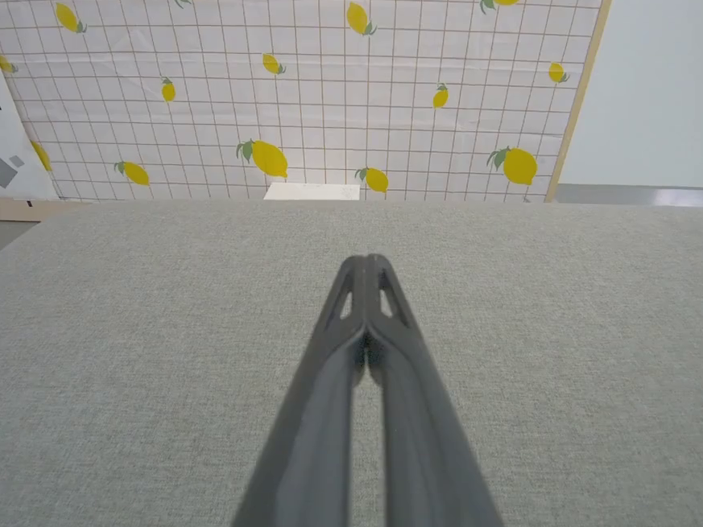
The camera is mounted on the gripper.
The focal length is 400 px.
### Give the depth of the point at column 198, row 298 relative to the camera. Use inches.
12.3 inches or so.

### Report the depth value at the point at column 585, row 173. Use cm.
Around 112.8 centimetres.

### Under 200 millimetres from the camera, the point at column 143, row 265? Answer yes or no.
no

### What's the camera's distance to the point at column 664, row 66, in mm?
Maybe 945 millimetres.

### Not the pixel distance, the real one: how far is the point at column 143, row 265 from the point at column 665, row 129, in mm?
That's roughly 1303 millimetres.

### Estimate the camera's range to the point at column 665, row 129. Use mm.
Looks like 1041 millimetres.

